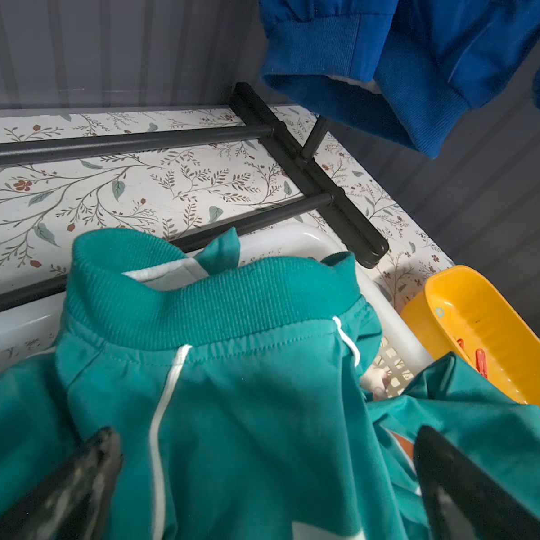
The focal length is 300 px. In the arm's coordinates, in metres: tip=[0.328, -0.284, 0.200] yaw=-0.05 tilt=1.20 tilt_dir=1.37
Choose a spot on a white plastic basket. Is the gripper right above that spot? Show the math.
White plastic basket: at (281, 239)
Spot straight below the gripper: (172, 498)
Gap right in the image ≈ 0.046 m
Gap up in the image ≈ 0.170 m
Image right, in the arm's axes = (cos(yaw), sin(yaw)) = (cos(-0.05), sin(-0.05)) = (0.999, -0.050)
Image up, in the arm's axes = (-sin(yaw), cos(yaw)) = (0.050, 0.999)
Move = gap right × image right + gap up × image up = 0.046 × (0.999, -0.050) + 0.170 × (0.050, 0.999) = (0.054, 0.168) m
Goal = tip + move = (0.328, -0.284) + (0.054, 0.168) = (0.382, -0.116) m
Distance to move = √(0.054² + 0.168²) = 0.176 m
Lined up (within 0.02 m)? 0.176 ≥ 0.02, so no
